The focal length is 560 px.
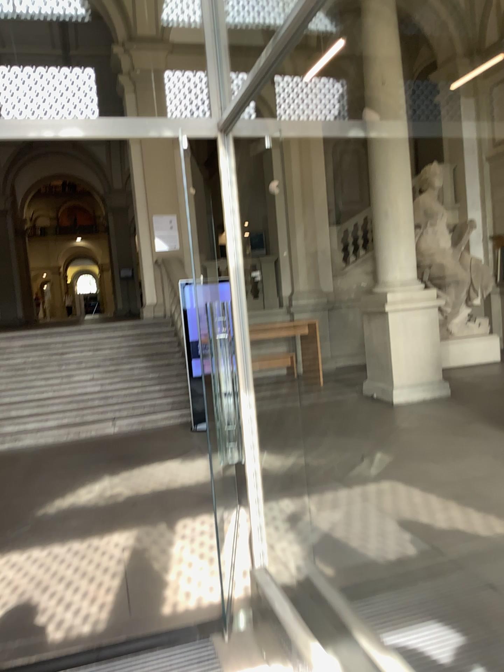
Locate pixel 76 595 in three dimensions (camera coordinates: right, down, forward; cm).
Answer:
(-94, 144, 301)

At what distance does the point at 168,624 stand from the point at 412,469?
8.41 ft

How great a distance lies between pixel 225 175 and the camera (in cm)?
256

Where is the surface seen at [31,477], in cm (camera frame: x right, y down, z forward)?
(-195, 133, 497)

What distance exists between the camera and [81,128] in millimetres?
2443

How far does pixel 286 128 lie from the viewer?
2494 mm

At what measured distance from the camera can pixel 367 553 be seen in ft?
10.6

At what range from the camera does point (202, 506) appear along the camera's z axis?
422cm

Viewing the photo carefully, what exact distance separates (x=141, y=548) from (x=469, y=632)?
6.52 ft

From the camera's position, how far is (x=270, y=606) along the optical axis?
2.16 metres

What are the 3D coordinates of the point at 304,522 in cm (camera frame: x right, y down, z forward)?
(36, 131, 378)

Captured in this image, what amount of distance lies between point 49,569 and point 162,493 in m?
1.31

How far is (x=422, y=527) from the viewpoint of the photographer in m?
3.52

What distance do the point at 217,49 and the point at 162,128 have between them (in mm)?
463

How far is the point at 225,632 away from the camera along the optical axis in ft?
8.70

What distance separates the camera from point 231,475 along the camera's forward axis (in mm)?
4977
